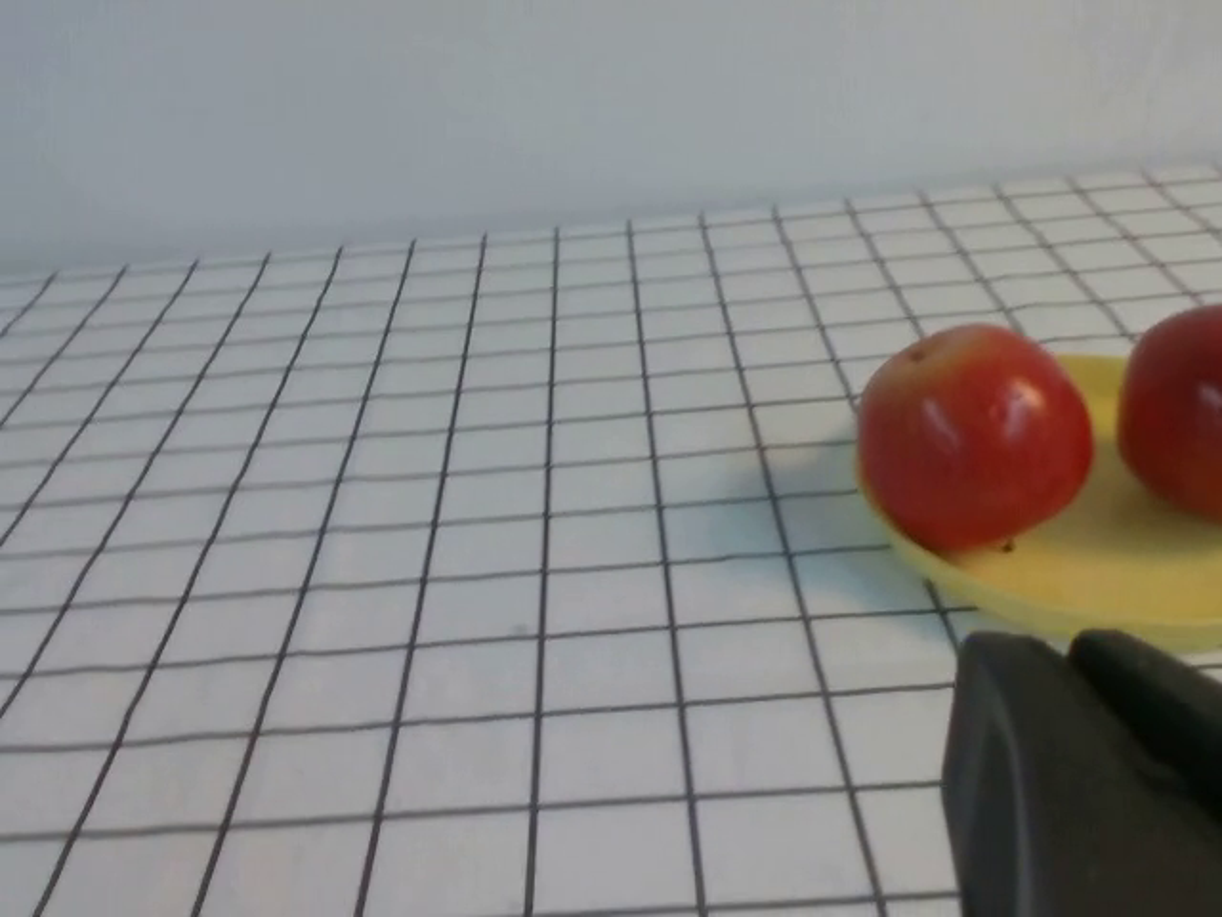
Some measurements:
Question: Does the apple seen at 974,421 measure less than 10 cm from side to side?
Options: Yes | No
Answer: Yes

Question: How far would I have to move to get from the apple seen at 974,421 to the yellow plate seen at 1117,558 in a straight line?
Options: 4 cm | 2 cm | 9 cm | 19 cm
Answer: 9 cm

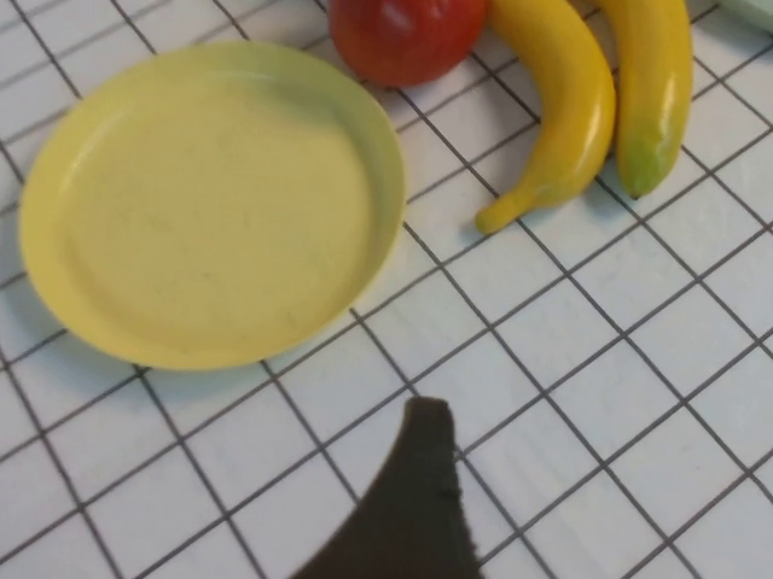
Question: Does the yellow plate measure less than 33 cm from side to side?
Options: Yes | No
Answer: Yes

Question: How far would I have to move to get from the yellow plate seen at 213,205 to the banana seen at 546,33 in a straight line?
Options: 19 cm | 87 cm | 40 cm | 187 cm
Answer: 19 cm

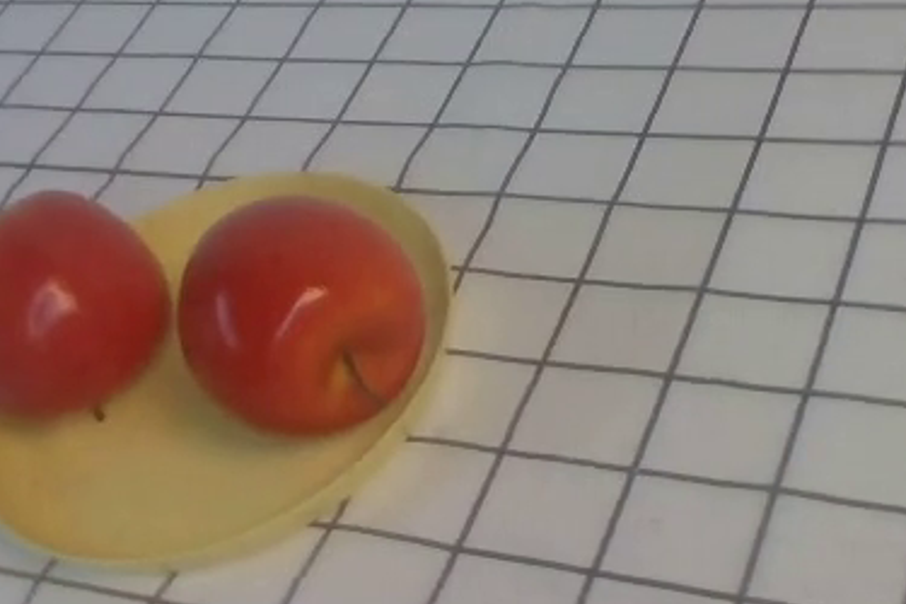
Question: How far would I have to move to get from the apple seen at 300,320 to the yellow plate seen at 167,484 in a straight line?
Options: 22 cm | 5 cm | 45 cm | 11 cm
Answer: 11 cm

